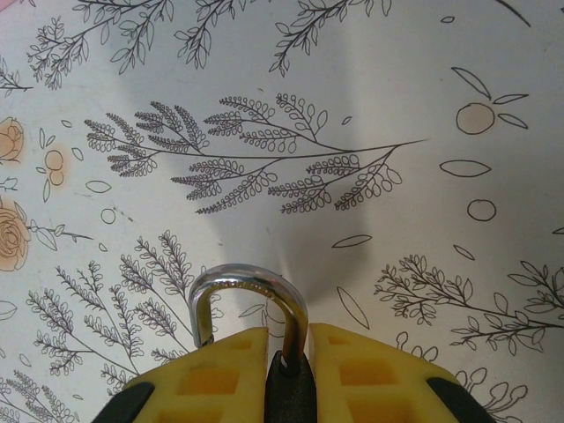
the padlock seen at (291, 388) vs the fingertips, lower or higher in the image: lower
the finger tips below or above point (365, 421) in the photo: above
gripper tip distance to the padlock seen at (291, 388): 1.6 centimetres
